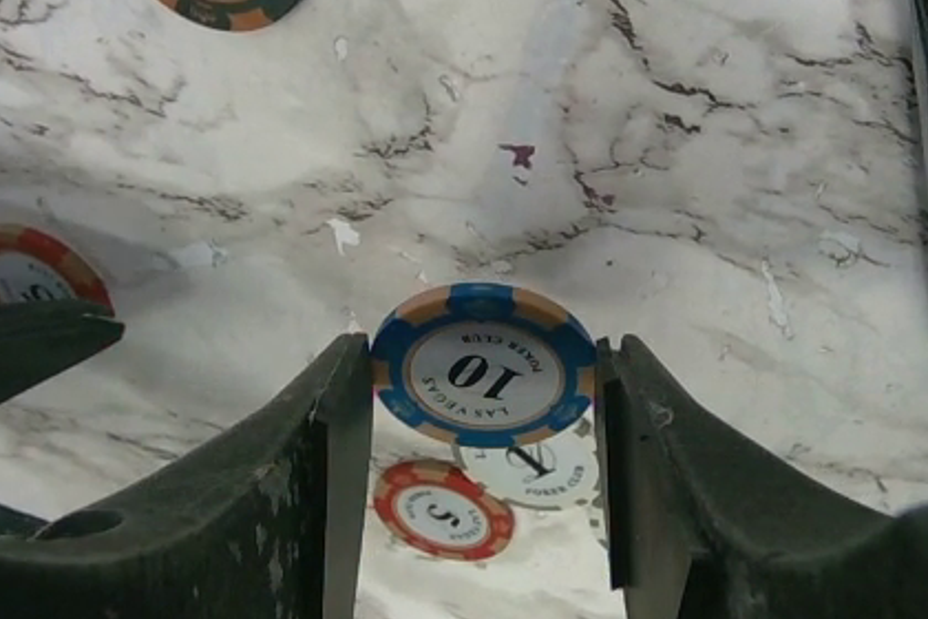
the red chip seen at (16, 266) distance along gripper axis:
56 mm
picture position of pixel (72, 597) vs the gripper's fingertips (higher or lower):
Lower
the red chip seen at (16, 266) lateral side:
Left
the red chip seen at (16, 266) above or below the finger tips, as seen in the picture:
Above
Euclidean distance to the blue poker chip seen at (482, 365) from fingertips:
4 mm
